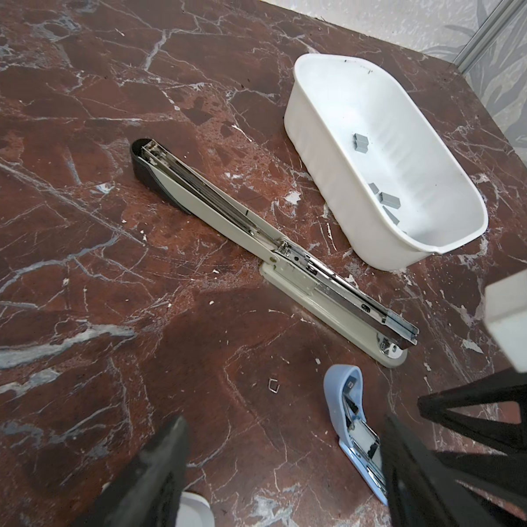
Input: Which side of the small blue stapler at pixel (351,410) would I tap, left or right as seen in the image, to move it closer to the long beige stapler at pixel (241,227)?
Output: Right.
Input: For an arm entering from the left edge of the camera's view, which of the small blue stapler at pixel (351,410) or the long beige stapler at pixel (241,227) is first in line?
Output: The long beige stapler.
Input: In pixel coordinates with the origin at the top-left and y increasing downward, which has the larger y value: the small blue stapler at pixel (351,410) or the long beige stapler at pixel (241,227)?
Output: The small blue stapler.
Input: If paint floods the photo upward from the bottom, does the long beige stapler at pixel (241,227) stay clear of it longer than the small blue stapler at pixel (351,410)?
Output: Yes.
